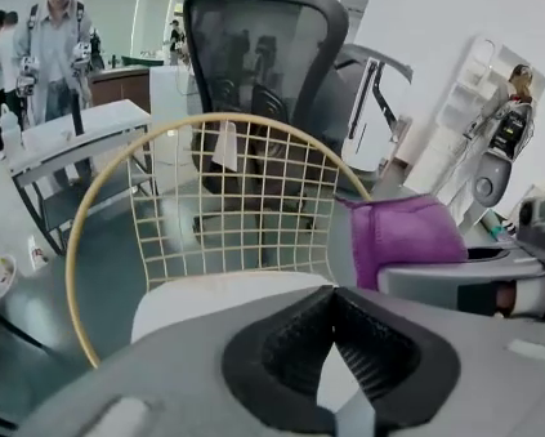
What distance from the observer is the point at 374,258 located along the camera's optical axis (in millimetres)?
126

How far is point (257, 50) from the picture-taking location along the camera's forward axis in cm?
40.0

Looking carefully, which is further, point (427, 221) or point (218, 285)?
point (218, 285)

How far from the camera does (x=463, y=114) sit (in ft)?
3.96

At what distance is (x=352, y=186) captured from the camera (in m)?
1.38

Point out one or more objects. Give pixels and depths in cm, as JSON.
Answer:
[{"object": "seat", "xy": [211, 298], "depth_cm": 38.1}, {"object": "cloth", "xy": [403, 233], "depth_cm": 11.6}]

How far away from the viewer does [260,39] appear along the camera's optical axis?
1.205 ft

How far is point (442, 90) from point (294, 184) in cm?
217.6

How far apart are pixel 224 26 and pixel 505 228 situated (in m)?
3.29

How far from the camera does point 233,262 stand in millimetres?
926

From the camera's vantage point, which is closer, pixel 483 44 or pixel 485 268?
pixel 485 268

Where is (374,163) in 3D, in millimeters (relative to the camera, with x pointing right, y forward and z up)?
(735, 1251, 406)

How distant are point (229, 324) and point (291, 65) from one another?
20.12 inches

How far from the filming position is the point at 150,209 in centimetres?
108.8

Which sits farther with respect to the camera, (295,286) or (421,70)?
(421,70)

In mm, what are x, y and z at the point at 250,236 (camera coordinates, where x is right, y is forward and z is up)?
(-113, 1029, -92)

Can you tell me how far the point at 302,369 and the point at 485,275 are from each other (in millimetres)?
101

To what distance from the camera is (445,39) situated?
0.97 metres
